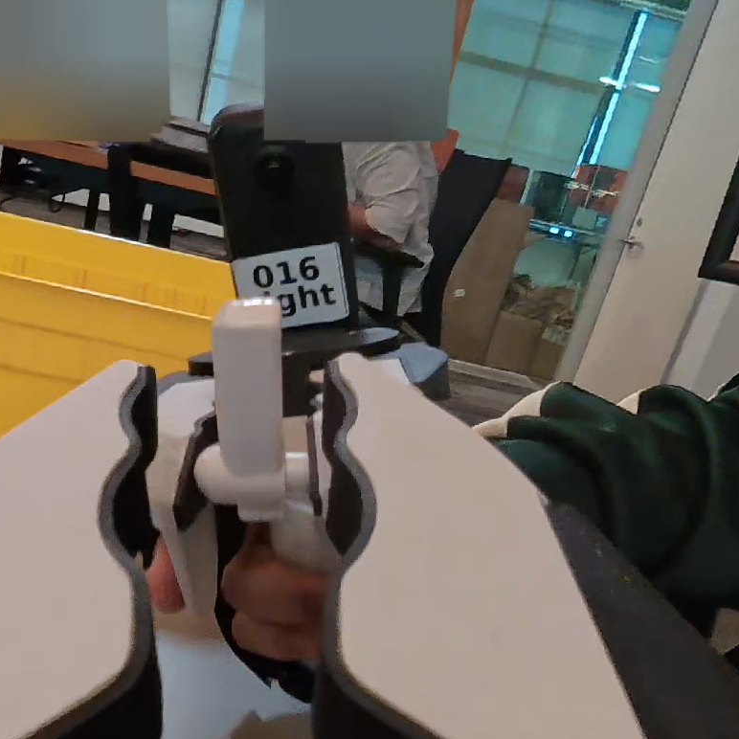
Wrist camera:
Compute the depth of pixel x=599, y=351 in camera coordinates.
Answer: 13.3 ft
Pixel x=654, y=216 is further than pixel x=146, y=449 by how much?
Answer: 12.5 ft
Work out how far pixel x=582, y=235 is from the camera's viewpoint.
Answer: 15.5 ft
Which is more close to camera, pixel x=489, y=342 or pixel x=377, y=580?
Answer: Pixel x=377, y=580
